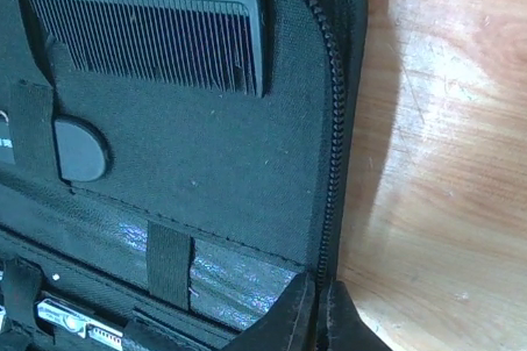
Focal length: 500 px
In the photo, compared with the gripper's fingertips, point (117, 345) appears lower.
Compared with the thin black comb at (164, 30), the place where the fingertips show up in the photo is lower.
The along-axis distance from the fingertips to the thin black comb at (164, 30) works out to 3.9cm.
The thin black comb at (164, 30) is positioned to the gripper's left.
